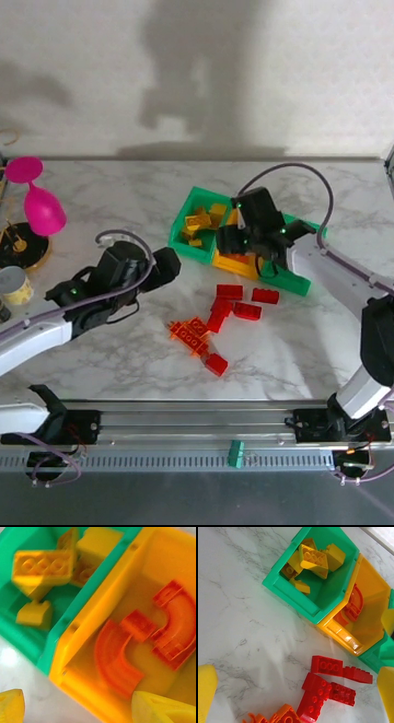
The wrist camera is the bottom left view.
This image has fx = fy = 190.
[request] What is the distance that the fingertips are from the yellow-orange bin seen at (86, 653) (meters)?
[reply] 0.134 meters.
